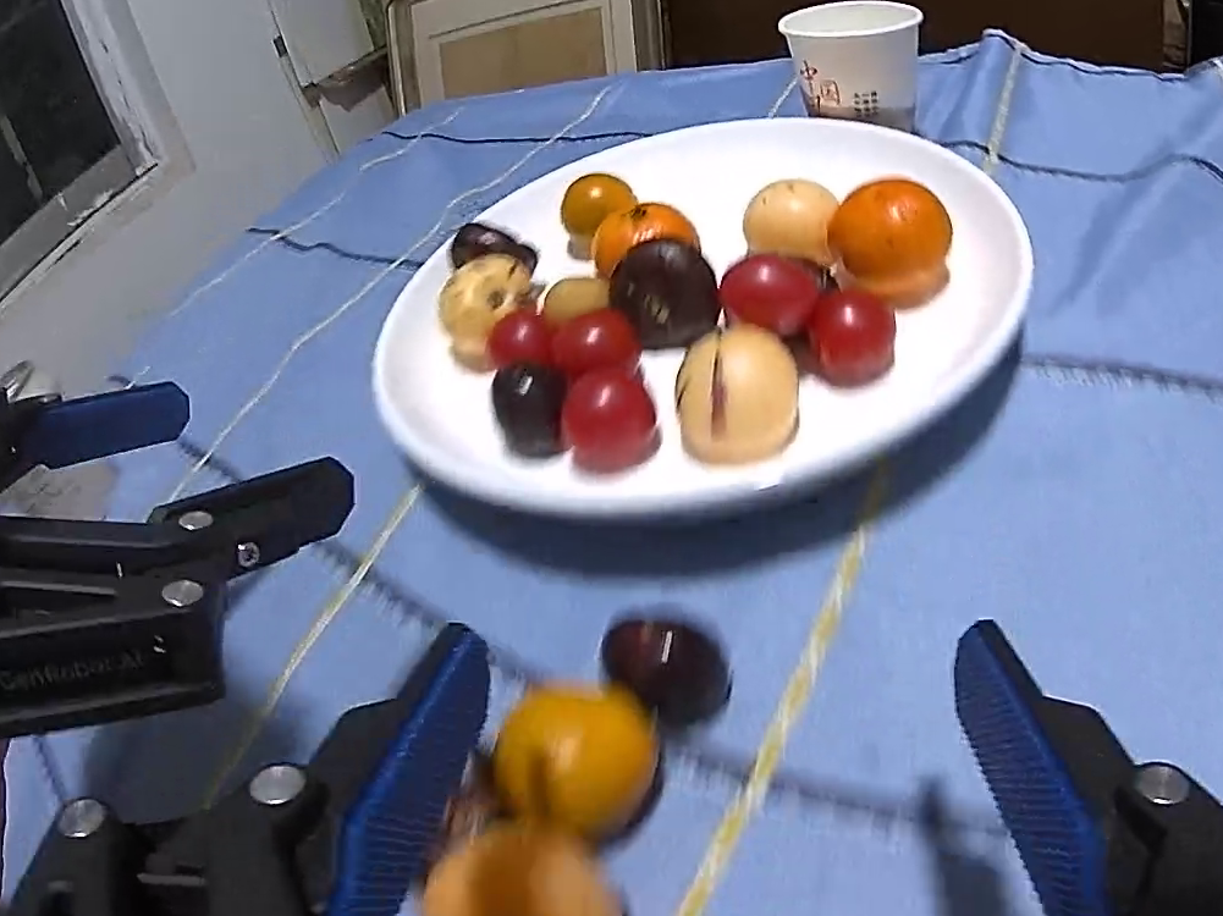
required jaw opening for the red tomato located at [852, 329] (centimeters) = 3
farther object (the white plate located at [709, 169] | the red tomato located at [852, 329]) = white plate
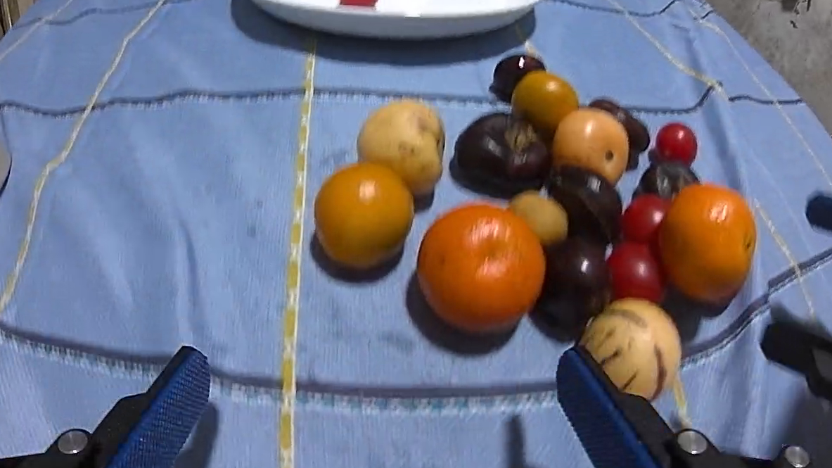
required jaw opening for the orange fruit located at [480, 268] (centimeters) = 4
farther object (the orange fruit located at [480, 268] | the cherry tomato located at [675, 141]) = cherry tomato
